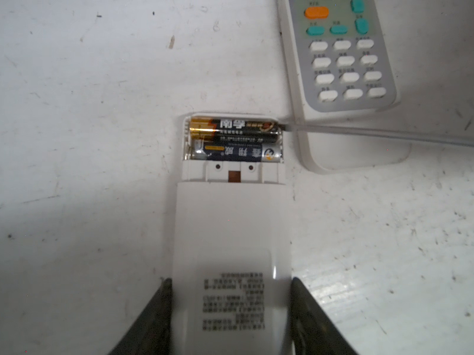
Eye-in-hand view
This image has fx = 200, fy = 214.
If the two vertical halves of the frame changed places, would the white remote control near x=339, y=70 be found to the right of the centre line? Answer: No.
If you traced a finger across the picture starting from its right side, would it hit the battery near x=211, y=130 after the white remote control? Answer: Yes.
